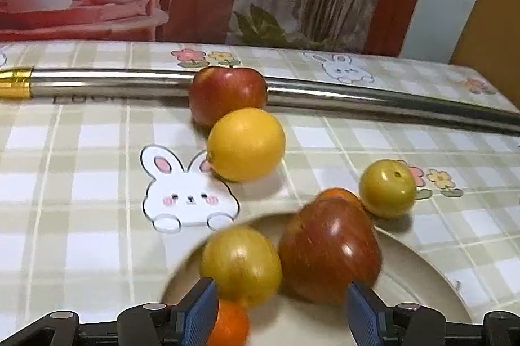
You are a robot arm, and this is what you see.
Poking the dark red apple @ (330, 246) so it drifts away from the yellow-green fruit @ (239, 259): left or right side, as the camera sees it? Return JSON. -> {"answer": "left"}
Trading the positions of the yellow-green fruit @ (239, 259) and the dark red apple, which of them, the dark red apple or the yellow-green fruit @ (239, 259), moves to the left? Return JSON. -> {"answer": "the dark red apple"}
